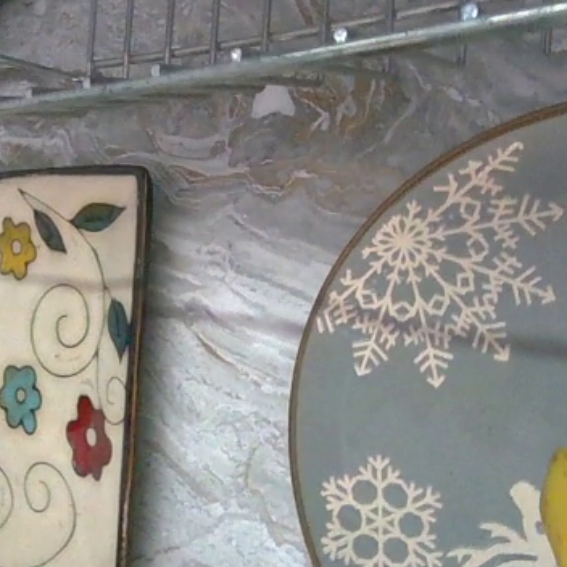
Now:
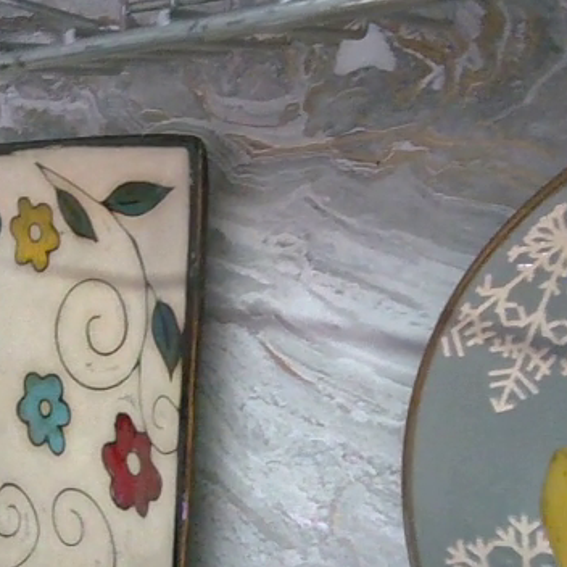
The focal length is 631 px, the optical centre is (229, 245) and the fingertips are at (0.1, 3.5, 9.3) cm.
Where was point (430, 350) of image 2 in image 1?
[308, 329]
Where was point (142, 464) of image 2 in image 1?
[98, 436]
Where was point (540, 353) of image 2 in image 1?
[388, 328]
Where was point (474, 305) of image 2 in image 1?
[339, 292]
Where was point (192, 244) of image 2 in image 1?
[138, 252]
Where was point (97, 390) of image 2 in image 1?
[63, 377]
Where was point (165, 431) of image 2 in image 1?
[115, 406]
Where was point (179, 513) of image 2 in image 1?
[124, 474]
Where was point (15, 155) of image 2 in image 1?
[1, 182]
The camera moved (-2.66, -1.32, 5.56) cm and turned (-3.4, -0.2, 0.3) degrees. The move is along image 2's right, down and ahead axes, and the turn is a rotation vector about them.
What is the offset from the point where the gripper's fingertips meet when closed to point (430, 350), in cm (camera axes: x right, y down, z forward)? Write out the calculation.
In image 1: (308, 329)
Lens distortion: small
With the camera's turn undone = (308, 329) rotated by (3.4, 0.2, -0.3) degrees = (310, 291)
Shift in x = 310 − 430 = -120 px
Pixels from centre = 310 − 229 = 81 px
Depth = (focal length × move right − pixels from centre × move ahead) ÷ shift = (631 × (-2.66) − 81 × 5.56) ÷ (-120) = (-1678.46 − 450.36) ÷ (-120) = -2128.82 ÷ (-120) = 17.7 cm
Right of the camera = (x − centre x) × depth ÷ focal length = (430 − 229) × 17.7 ÷ 631 = 5.6 cm
Down from the camera = (y − centre y) × depth ÷ focal length = (350 − 245) × 17.7 ÷ 631 = 2.9 cm
Offset = (right, down, depth) − fingertips = (5.6, 2.9, 17.7) − (0.1, 3.5, 9.3) = (5.5, -0.6, 8.4) cm
Is that point where the fingertips would close? no
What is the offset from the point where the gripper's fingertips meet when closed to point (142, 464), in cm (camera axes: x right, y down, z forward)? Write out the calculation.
In image 1: (98, 436)
Lens distortion: small
With the camera's turn undone = (98, 436) rotated by (3.4, 0.2, -0.3) degrees = (103, 396)
Shift in y = 396 − 464 = -68 px
Pixels from centre = 396 − 245 = 151 px
Depth = (focal length × move down − pixels from centre × move ahead) ÷ shift = (631 × (-1.32) − 151 × 5.56) ÷ (-68) = (-832.92 − 839.56) ÷ (-68) = -1672.48 ÷ (-68) = 24.6 cm
Right of the camera = (x − centre x) × depth ÷ focal length = (142 − 229) × 24.6 ÷ 631 = -3.4 cm
Down from the camera = (y − centre y) × depth ÷ focal length = (464 − 245) × 24.6 ÷ 631 = 8.5 cm
Offset = (right, down, depth) − fingertips = (-3.4, 8.5, 24.6) − (0.1, 3.5, 9.3) = (-3.5, 5.0, 15.3) cm
Is that point where the fingertips would close? no
